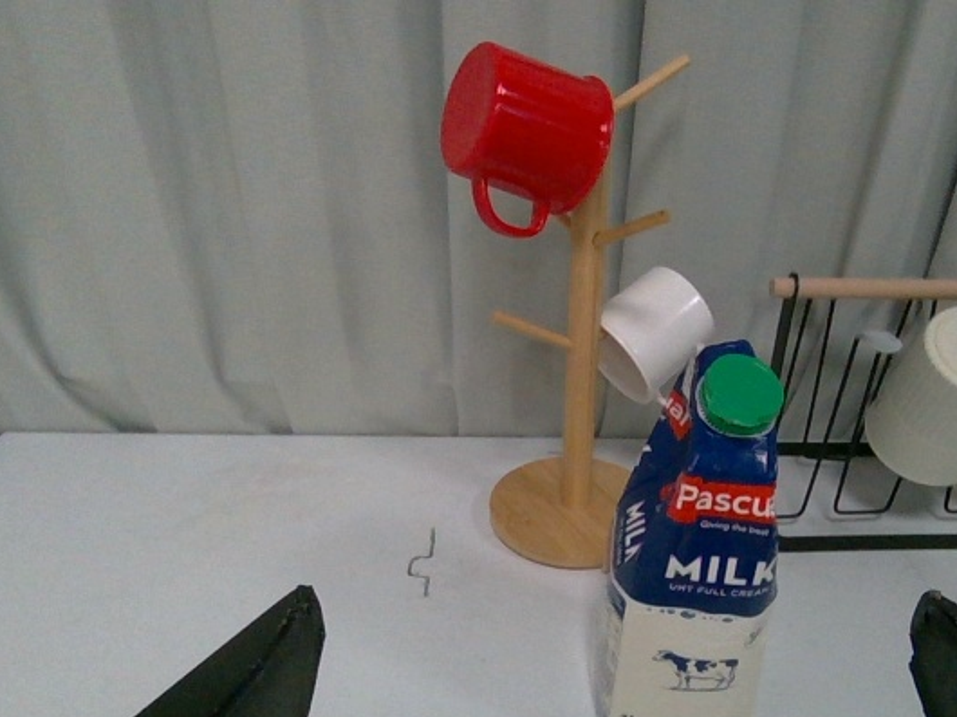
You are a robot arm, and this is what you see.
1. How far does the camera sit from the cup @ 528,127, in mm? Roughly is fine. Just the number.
352
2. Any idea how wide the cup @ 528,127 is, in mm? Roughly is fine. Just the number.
89
